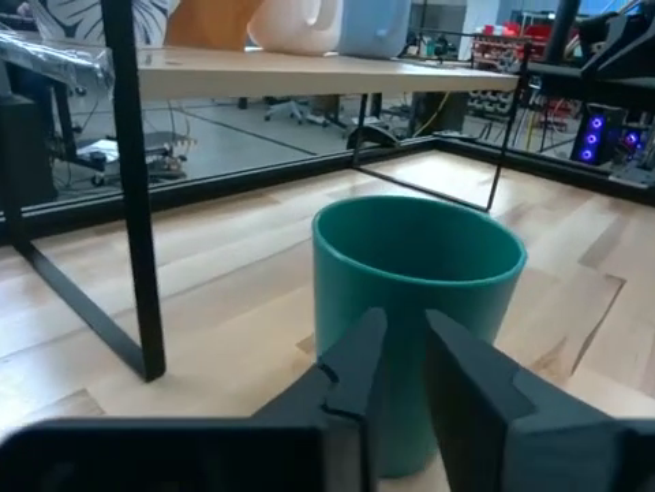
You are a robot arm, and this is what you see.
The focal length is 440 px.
### Distance and direction, both horizontal and vertical, from the gripper's aim to the handle seen at (315, 25)? A rough figure will do. Reply in plain English.
50 mm to the left and 104 mm up in the end effector's frame.

### Is the green cup seen at (416, 254) left or right of the gripper, and by how much? A rough figure will do. Tell me briefly.
13 mm to the right, approximately.

### Robot, how far forward along the gripper's axis is the handle seen at (315, 25) from your fingertips? A rough figure will do. Tell me briefly.
About 298 mm.

### Along the gripper's pointing direction, would the green cup seen at (416, 254) lie beyond a 200 mm advance?
Nope.

